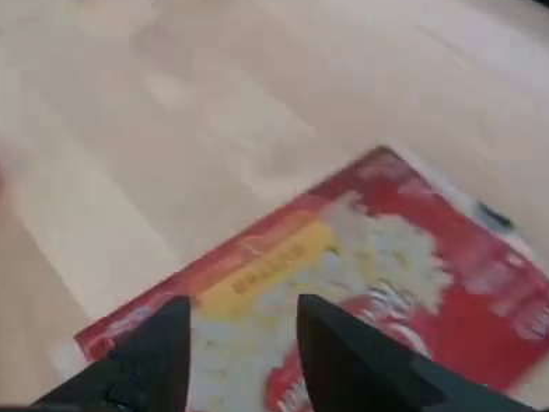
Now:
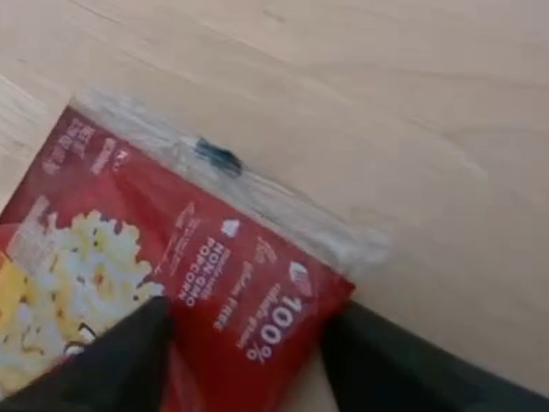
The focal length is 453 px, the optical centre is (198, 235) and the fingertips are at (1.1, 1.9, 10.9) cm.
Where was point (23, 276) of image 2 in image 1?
[331, 234]
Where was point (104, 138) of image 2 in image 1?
[411, 175]
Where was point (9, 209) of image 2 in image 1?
[318, 189]
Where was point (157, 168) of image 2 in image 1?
[453, 207]
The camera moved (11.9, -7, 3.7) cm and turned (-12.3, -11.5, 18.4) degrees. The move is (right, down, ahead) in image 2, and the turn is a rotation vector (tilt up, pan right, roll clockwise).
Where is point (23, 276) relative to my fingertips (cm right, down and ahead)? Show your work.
In image 1: (331, 234)
Lens distortion: small
Without the rotation = (331, 234) rotated by (12.3, 11.5, -18.4) degrees = (418, 69)
Parallax in x = 418 − 23 = 395 px
Pixels from centre = 418 − 198 = 220 px
Depth = (focal length × move right − pixels from centre × move ahead) / parallax = (453 × 11.9 − 220 × 3.7) / 395 = (5390.7 − 814) / 395 = 4576.7 / 395 = 11.6 cm
Right of the camera = (x − centre x) × depth / focal length = (23 − 198) × 11.6 / 453 = -4.5 cm
Down from the camera = (y − centre y) × depth / focal length = (276 − 235) × 11.6 / 453 = 1.0 cm
From the fingertips = (right, down, depth) − fingertips = (-4.5, 1.0, 11.6) − (1.1, 1.9, 10.9) = (-5.6, -0.9, 0.7) cm
Would the fingertips close on that exact spot? no
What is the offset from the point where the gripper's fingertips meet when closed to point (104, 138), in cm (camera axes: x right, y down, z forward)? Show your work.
In image 1: (411, 175)
Lens distortion: small
Without the rotation = (411, 175) rotated by (12.3, 11.5, -18.4) degrees = (501, -38)
Parallax in x = 501 − 104 = 397 px
Pixels from centre = 501 − 198 = 303 px
Depth = (focal length × move right − pixels from centre × move ahead) / parallax = (453 × 11.9 − 303 × 3.7) / 397 = (5390.7 − 1121.1) / 397 = 4269.6 / 397 = 10.8 cm
Right of the camera = (x − centre x) × depth / focal length = (104 − 198) × 10.8 / 453 = -2.2 cm
Down from the camera = (y − centre y) × depth / focal length = (138 − 235) × 10.8 / 453 = -2.3 cm
From the fingertips = (right, down, depth) − fingertips = (-2.2, -2.3, 10.8) − (1.1, 1.9, 10.9) = (-3.3, -4.2, -0.1) cm
Would the fingertips close on that exact spot? no
